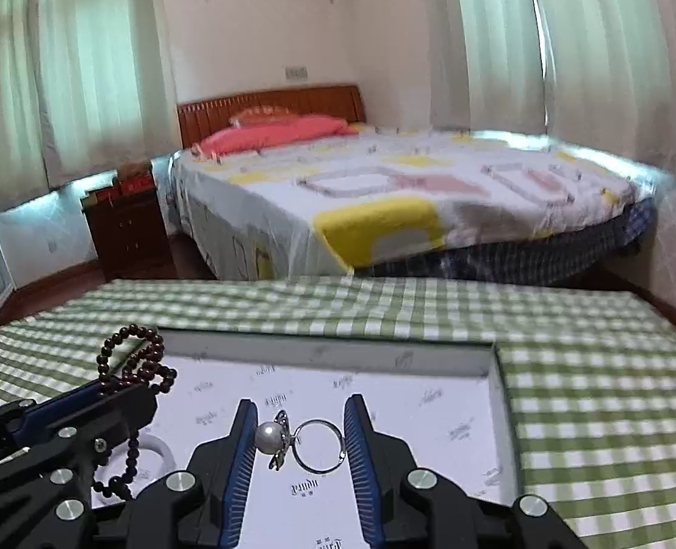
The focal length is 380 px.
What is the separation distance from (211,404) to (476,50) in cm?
197.3

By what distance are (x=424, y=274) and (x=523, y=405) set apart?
0.360m

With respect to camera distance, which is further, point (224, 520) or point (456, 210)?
point (456, 210)

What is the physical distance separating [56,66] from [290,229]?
224.9 centimetres

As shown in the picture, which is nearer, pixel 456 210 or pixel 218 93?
pixel 456 210

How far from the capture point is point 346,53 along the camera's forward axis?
2617 millimetres

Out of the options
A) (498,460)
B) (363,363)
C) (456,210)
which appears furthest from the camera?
(456,210)

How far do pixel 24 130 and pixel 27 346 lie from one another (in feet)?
6.936

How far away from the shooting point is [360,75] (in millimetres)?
2659

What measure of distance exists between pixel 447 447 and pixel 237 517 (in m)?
0.207

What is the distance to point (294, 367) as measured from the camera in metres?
0.332

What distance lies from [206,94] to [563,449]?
8.744 ft

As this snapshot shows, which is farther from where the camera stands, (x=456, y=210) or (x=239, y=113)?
(x=239, y=113)

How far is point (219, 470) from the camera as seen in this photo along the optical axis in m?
0.078

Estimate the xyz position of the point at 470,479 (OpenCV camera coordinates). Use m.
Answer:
(0.091, 0.131, 0.208)

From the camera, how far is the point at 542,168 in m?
1.018

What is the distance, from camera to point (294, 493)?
8.28 inches

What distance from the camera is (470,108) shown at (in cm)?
174.6

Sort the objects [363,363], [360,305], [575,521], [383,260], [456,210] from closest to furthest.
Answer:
[575,521], [363,363], [360,305], [383,260], [456,210]

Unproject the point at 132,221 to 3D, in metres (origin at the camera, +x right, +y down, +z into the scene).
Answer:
(-1.171, -0.338, 1.913)

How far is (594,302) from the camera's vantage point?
0.436 metres

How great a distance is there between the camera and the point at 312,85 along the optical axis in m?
2.590

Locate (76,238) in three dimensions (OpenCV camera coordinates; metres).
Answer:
(-1.736, -0.294, 2.066)
